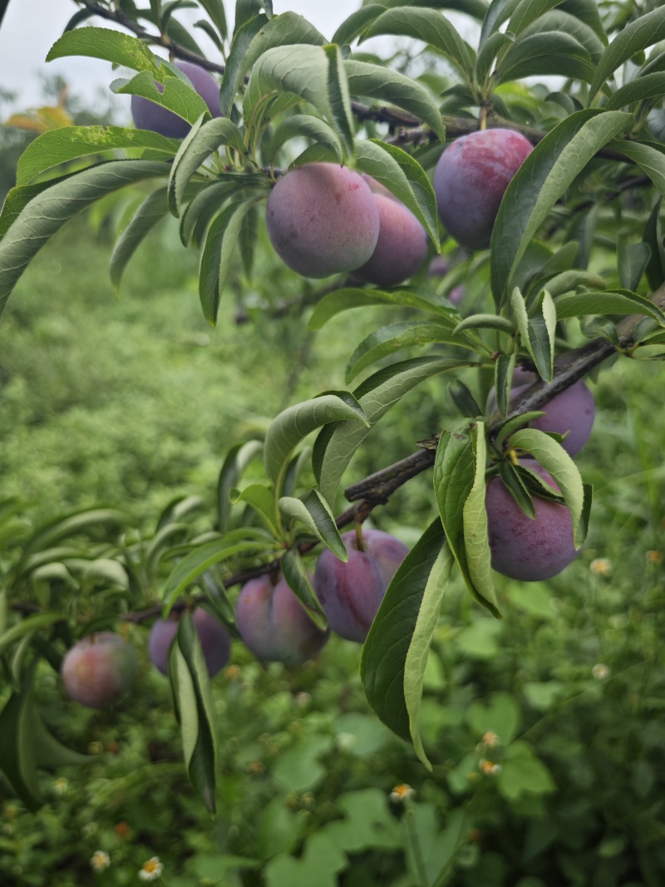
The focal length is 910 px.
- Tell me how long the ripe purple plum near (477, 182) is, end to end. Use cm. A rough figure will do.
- Around 5 cm, longest side.
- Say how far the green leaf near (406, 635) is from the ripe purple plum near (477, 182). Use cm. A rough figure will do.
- About 21 cm apart.
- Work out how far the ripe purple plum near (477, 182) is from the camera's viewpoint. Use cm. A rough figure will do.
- It's roughly 42 cm from the lens.
